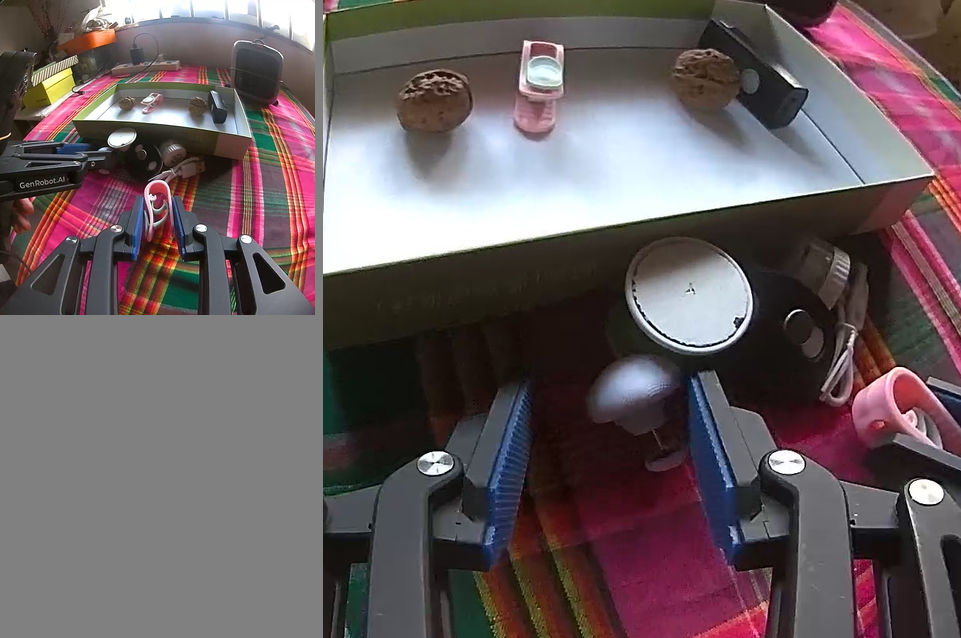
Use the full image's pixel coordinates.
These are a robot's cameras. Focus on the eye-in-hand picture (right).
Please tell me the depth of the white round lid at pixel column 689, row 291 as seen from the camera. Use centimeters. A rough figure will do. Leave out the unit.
12
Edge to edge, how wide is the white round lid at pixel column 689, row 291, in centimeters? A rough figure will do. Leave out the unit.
3
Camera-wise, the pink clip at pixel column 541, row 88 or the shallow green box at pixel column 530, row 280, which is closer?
shallow green box
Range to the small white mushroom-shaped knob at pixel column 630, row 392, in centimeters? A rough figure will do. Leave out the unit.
11
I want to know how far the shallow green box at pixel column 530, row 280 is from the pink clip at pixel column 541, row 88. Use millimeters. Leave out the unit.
86
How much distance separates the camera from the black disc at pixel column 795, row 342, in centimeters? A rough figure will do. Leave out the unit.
13
